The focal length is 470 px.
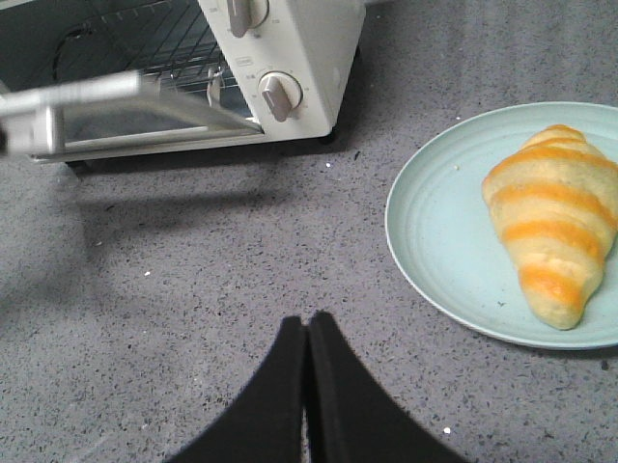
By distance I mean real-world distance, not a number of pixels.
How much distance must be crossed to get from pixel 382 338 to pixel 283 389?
236mm

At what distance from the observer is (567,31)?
0.456 metres

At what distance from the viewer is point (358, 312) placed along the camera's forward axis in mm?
322

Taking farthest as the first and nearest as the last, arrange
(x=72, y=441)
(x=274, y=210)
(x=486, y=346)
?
1. (x=274, y=210)
2. (x=72, y=441)
3. (x=486, y=346)

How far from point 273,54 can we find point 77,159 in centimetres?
28.3

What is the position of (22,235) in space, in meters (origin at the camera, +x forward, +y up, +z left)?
(0.511, -0.016, 0.302)

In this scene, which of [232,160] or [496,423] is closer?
[496,423]

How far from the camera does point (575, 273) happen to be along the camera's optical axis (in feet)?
0.865

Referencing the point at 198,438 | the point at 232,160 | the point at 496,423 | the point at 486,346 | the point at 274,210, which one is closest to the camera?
the point at 198,438

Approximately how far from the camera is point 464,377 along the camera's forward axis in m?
0.273

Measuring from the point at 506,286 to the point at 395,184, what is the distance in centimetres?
10.4

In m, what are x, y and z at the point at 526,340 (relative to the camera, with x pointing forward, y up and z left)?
(0.249, -0.063, -0.115)

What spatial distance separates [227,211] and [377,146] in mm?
148

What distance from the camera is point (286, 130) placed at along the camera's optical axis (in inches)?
16.49

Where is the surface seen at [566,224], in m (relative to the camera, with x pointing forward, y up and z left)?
(0.271, -0.002, -0.147)

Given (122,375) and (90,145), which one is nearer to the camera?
(122,375)

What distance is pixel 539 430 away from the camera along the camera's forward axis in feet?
0.803

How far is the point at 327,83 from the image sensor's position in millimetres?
402

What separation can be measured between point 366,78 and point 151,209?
26.1 cm

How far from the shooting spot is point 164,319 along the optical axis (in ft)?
1.217

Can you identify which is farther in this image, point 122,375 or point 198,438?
point 122,375

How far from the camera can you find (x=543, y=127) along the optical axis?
0.364 meters

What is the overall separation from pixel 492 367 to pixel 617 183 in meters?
0.131
